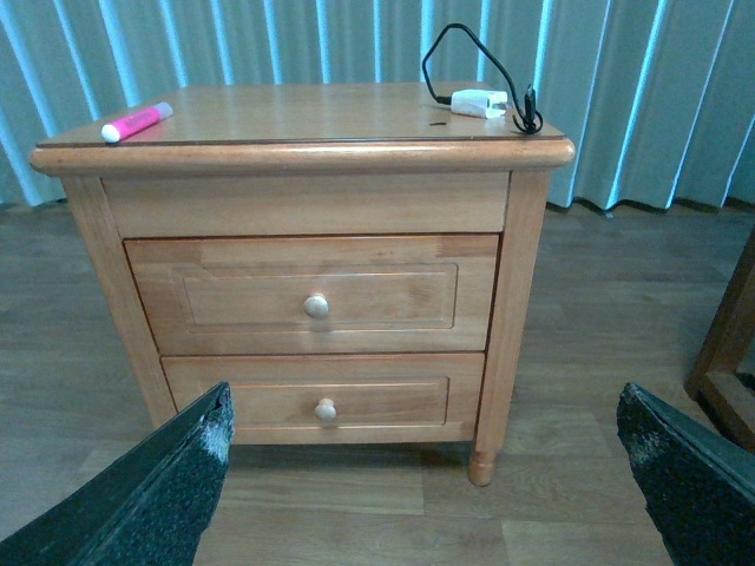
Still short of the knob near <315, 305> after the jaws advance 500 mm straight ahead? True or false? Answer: false
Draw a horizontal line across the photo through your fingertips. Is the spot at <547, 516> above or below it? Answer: below
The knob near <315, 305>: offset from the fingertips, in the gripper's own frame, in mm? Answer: left: 72 mm; down: 182 mm; forward: 325 mm
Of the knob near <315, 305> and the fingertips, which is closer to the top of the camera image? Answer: the knob near <315, 305>
